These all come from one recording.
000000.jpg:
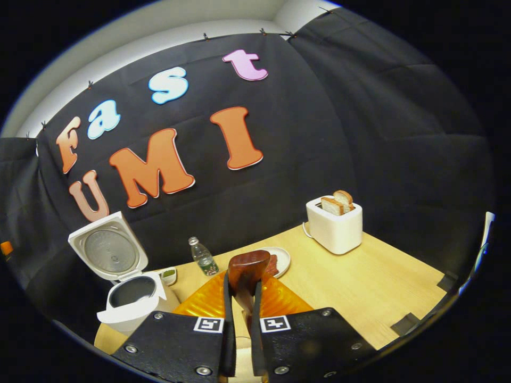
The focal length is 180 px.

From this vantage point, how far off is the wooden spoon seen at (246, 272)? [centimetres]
10.2
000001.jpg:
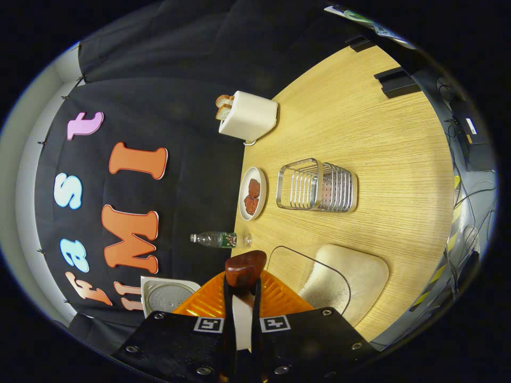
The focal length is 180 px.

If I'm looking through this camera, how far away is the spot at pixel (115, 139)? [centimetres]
58.8
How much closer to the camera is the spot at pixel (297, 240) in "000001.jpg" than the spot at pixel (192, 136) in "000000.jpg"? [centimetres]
27.9
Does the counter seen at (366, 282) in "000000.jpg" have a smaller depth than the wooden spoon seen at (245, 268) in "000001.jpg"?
no
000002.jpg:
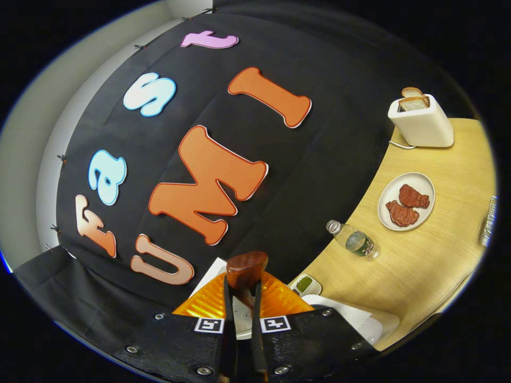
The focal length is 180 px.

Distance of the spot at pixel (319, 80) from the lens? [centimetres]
50.0
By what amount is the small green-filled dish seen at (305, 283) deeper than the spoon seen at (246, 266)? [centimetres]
46.0
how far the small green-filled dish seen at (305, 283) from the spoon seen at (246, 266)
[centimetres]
61.7
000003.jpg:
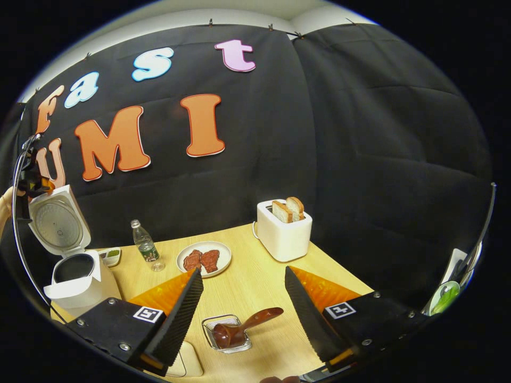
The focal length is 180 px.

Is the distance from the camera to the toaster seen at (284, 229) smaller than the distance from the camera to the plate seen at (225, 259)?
yes
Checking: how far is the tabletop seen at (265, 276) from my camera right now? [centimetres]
45.0
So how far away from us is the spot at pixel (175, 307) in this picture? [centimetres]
6.9
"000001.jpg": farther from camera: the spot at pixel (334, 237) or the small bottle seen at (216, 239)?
small bottle seen at (216, 239)
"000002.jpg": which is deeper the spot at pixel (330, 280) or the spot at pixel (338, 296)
spot at pixel (330, 280)
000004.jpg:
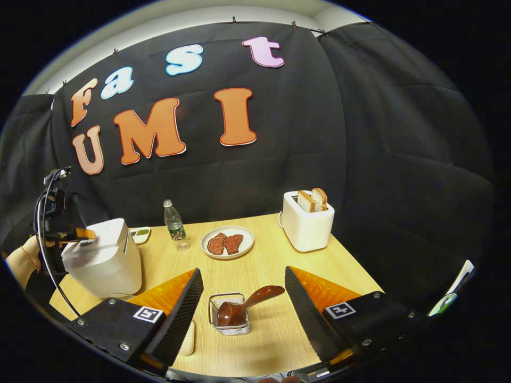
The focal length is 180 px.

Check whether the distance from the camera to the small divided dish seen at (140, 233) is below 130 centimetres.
yes
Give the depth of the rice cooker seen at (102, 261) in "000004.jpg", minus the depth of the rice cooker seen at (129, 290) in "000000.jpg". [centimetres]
-12.1
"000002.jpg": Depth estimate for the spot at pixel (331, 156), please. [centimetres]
57.2
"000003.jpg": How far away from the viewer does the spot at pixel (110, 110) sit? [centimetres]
43.6
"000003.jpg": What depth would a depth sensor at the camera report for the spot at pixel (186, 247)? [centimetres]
59.2
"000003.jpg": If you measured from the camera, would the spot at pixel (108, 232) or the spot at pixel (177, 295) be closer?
spot at pixel (177, 295)
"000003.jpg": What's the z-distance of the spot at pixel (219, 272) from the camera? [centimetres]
47.9
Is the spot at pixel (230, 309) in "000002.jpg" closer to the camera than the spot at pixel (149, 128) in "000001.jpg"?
yes
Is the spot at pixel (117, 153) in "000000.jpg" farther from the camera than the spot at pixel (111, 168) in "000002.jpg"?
yes
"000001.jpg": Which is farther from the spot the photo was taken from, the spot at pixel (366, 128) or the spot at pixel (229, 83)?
spot at pixel (229, 83)
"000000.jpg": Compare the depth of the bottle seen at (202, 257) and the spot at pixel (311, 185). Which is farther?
spot at pixel (311, 185)
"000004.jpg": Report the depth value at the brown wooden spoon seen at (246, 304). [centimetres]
24.6
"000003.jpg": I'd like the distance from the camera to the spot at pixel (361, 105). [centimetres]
54.8
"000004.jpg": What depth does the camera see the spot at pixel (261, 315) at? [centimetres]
28.5
